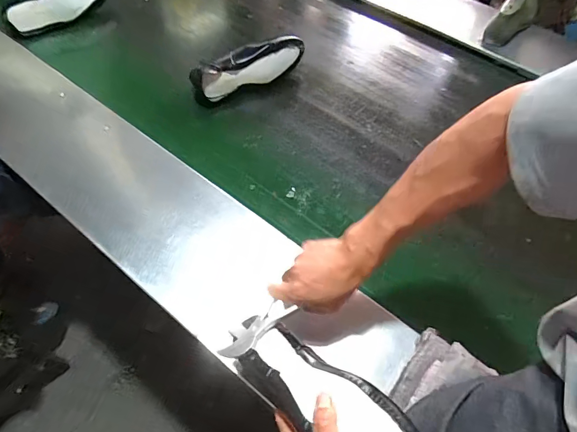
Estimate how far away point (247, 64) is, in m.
0.853
